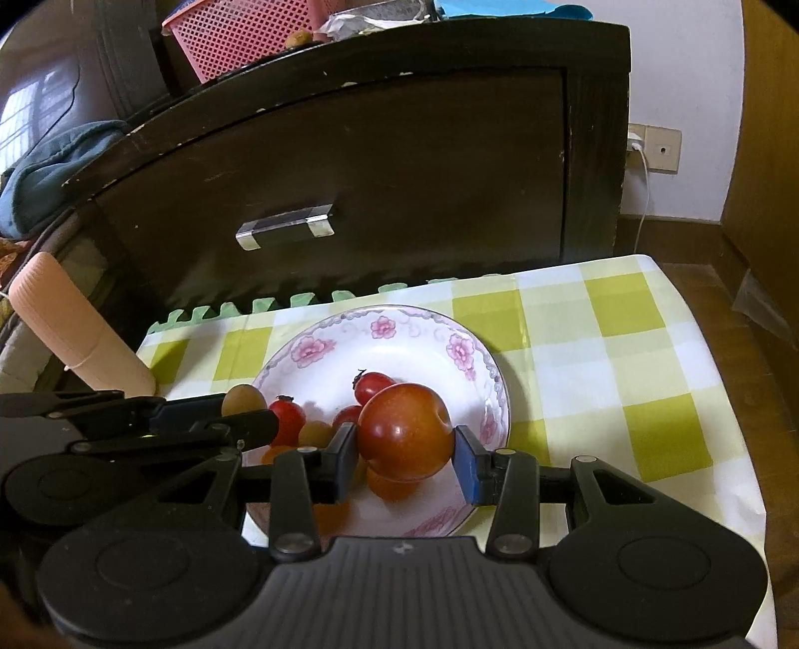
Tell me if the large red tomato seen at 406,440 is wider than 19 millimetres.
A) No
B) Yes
B
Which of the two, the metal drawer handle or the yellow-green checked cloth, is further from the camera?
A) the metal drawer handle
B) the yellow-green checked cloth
A
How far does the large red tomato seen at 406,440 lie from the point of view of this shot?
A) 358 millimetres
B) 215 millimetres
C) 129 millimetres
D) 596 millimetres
C
